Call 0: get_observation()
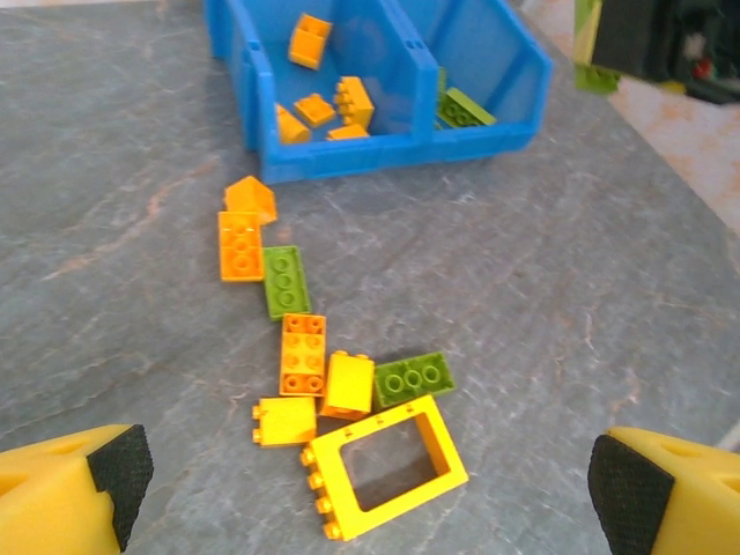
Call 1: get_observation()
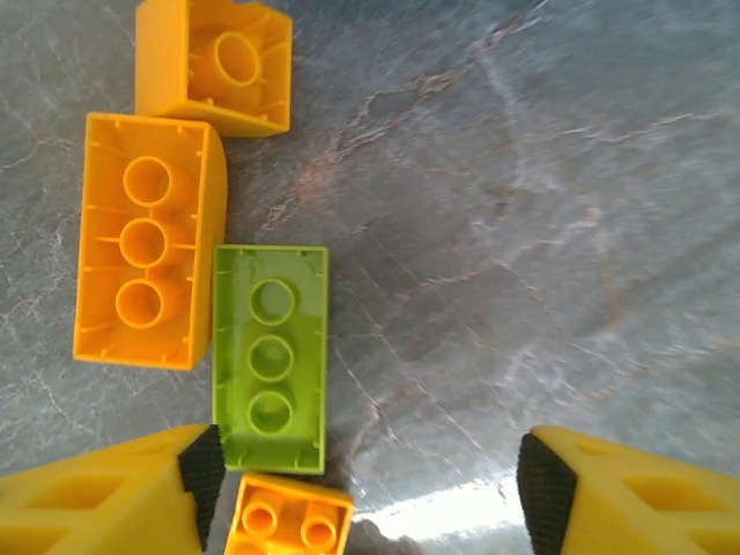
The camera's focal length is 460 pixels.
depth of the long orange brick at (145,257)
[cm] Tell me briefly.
Maybe 12.0 cm.

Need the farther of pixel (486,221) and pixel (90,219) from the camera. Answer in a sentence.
I'd go with pixel (486,221).

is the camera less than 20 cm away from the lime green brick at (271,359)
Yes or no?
yes

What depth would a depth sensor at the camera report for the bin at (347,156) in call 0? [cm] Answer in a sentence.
The depth is 41.1 cm.

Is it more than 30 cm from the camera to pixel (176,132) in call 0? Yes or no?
yes

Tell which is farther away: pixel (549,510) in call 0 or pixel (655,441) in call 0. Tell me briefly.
Farther: pixel (549,510) in call 0

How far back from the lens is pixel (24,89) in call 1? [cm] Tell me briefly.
Depth: 13.7 cm.

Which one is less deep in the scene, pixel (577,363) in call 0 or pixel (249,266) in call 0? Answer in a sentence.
Pixel (249,266) in call 0 is nearer the lens.

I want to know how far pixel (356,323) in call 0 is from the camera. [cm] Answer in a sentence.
Pixel (356,323) in call 0 sits about 38.7 cm away.

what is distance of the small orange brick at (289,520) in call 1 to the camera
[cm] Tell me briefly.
Close to 12.6 cm.

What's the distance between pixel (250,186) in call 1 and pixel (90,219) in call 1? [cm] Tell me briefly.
Straight line: 4.4 cm.

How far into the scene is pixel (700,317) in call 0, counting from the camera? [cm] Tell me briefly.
50.4 cm from the camera.

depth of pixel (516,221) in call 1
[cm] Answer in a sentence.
It's about 13.7 cm away.

